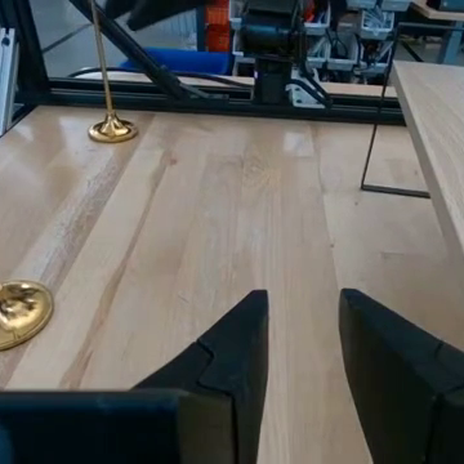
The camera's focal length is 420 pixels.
**Question:** how far from the gold candle stick holder at (4, 316) are the gripper tips right now
Tell me briefly.
**Answer:** It's 282 millimeters.

